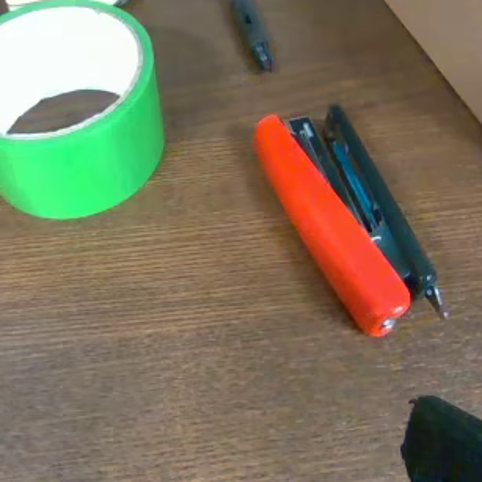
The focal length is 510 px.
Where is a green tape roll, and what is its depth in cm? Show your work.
Location: (63, 46)
Opposite edges: (38, 4), (67, 217)
Apparent size = sqrt((67 - 38)^2 + (217 - 4)^2) = 215 px
Physical size ≈ 9.7 cm
Distance from the camera = focal length * physical size / apparent size = 510 * 9.7 / 215 = 23.0 cm
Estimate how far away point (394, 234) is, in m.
0.196
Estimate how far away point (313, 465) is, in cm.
17.3
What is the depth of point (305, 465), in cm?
17.3
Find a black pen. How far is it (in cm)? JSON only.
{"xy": [245, 10], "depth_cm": 28.3}
